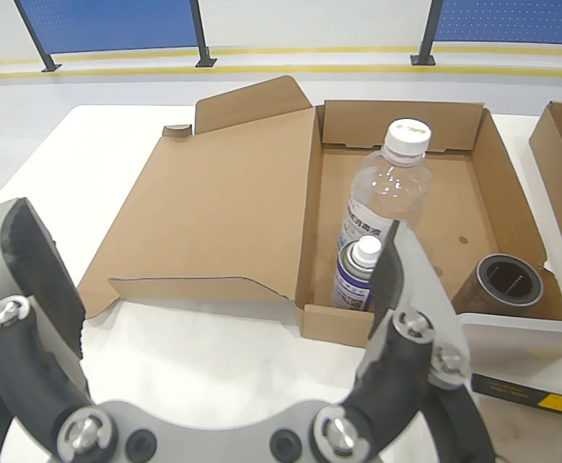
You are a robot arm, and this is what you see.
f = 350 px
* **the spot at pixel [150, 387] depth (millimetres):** 333
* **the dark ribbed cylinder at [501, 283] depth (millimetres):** 340
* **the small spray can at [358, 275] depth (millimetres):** 301
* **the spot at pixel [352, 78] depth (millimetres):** 2124
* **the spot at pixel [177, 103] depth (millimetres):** 2030
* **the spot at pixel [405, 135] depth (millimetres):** 270
